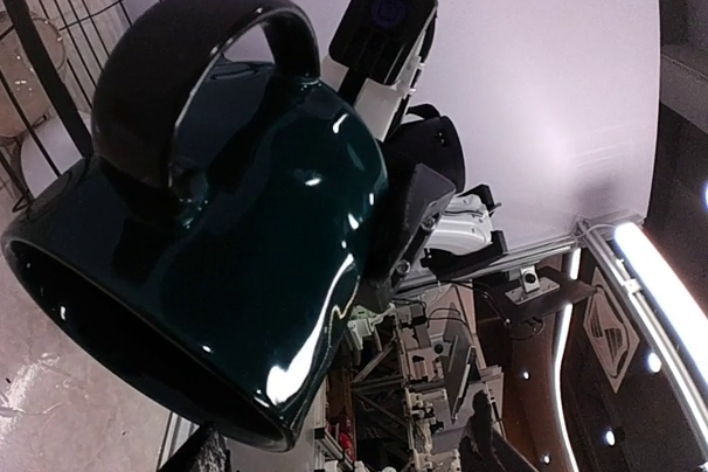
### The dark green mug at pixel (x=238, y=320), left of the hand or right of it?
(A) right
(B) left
(B) left

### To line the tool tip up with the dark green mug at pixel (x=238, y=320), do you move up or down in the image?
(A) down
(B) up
(B) up

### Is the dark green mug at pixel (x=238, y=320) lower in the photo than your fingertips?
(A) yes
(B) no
(B) no

